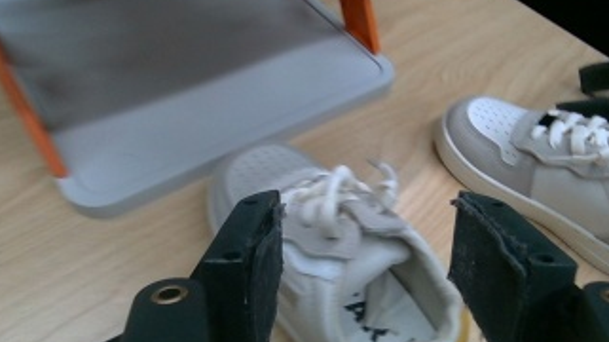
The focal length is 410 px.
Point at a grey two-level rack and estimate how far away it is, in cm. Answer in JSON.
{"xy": [209, 94], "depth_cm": 28.1}
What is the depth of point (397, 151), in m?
0.29
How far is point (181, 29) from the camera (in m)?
0.32
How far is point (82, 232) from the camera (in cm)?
22.1
